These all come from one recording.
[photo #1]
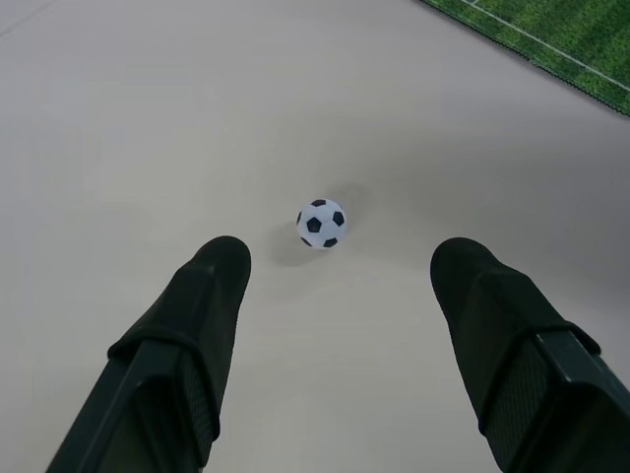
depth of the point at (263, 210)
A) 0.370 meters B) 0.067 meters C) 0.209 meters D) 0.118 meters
C) 0.209 meters
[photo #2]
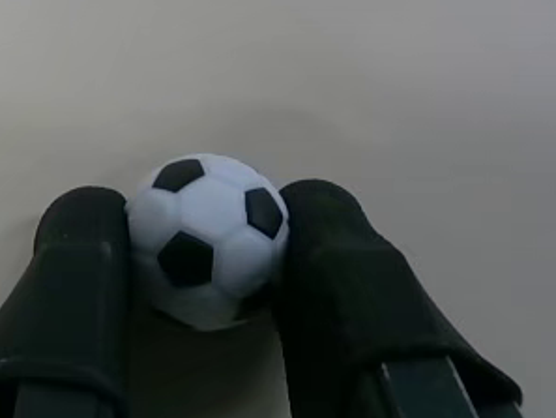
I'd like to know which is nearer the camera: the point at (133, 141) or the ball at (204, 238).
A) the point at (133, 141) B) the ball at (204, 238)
B) the ball at (204, 238)
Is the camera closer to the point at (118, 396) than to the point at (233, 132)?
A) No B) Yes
B) Yes
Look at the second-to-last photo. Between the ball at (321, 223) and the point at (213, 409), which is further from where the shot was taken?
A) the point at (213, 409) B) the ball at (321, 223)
B) the ball at (321, 223)
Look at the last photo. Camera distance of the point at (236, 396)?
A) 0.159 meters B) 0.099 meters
B) 0.099 meters
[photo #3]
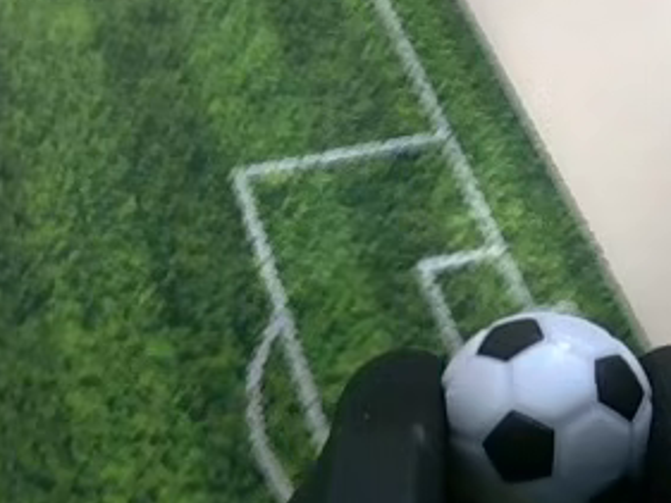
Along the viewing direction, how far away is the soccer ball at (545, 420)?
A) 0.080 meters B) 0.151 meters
A) 0.080 meters
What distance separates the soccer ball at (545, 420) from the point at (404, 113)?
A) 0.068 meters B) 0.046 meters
A) 0.068 meters
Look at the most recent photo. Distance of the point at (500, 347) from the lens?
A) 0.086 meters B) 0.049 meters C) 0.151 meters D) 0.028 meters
A) 0.086 meters
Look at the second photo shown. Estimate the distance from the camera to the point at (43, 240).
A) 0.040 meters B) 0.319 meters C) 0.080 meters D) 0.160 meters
C) 0.080 meters
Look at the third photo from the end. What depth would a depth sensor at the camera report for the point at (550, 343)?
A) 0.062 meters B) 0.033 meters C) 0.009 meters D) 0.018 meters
A) 0.062 meters
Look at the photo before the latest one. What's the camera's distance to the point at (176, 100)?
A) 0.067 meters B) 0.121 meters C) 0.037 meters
B) 0.121 meters
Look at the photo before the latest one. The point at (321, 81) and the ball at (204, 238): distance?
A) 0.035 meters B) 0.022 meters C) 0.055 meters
C) 0.055 meters
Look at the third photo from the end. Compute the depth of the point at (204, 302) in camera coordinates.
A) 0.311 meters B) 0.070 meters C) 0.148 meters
B) 0.070 meters
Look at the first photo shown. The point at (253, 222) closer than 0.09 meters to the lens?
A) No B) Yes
A) No
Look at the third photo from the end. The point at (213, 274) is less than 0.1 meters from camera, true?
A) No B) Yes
B) Yes
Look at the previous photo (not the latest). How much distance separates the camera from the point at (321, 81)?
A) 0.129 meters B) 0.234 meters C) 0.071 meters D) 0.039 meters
A) 0.129 meters
